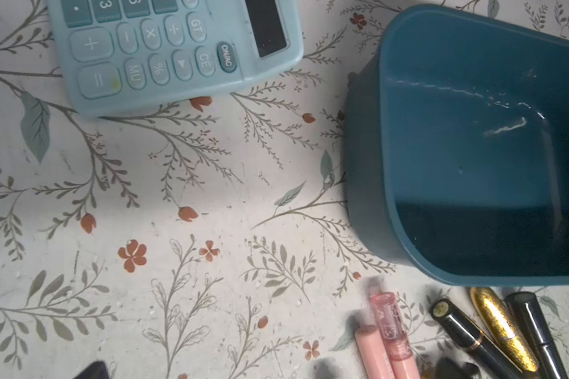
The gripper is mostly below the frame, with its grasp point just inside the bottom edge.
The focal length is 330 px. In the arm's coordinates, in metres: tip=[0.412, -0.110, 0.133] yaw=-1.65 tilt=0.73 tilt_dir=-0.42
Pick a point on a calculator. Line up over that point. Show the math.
Calculator: at (165, 2)
Spot straight below the gripper: (214, 318)
Error right in the picture ≈ -0.040 m
Error up in the picture ≈ 0.179 m
Picture right, in the arm's axes = (cos(yaw), sin(yaw)) = (cos(-1.65), sin(-1.65)) = (-0.079, -0.997)
Picture up, in the arm's axes = (-sin(yaw), cos(yaw)) = (0.997, -0.079)
Move = error right · picture right + error up · picture up = -0.040 · (-0.079, -0.997) + 0.179 · (0.997, -0.079) = (0.182, 0.026) m
Goal = tip + move = (0.412, -0.110) + (0.182, 0.026) = (0.594, -0.084) m
Distance to move = √(0.182² + 0.026²) = 0.184 m
Lined up before moving (within 0.02 m)? 0.184 ≥ 0.02, so no
